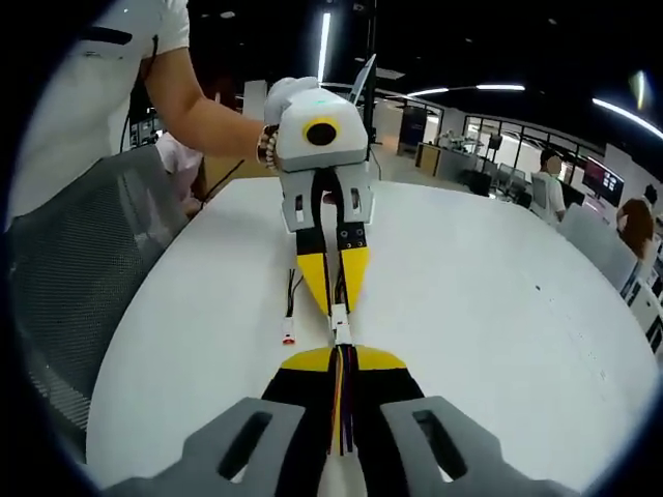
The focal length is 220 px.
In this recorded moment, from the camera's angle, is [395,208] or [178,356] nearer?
[178,356]

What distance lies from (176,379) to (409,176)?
14.220 feet

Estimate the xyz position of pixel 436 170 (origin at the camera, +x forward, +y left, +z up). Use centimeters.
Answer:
(408.9, -208.1, 174.7)

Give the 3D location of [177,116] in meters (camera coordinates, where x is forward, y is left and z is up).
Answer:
(0.221, 0.250, 0.212)

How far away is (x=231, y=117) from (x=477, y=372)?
1.363 ft

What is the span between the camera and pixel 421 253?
0.30 m

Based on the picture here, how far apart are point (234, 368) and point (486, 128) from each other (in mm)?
6873

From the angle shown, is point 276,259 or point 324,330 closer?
point 324,330

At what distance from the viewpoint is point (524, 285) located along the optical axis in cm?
25.4

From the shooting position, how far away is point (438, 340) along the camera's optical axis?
0.18 meters

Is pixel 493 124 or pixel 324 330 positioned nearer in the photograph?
pixel 324 330

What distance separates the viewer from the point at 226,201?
41.5cm

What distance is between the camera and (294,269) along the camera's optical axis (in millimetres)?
251

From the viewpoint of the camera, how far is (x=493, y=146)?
3314 mm

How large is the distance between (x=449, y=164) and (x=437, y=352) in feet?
15.98

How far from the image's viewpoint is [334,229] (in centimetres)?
34.2

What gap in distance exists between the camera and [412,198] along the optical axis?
52.7cm
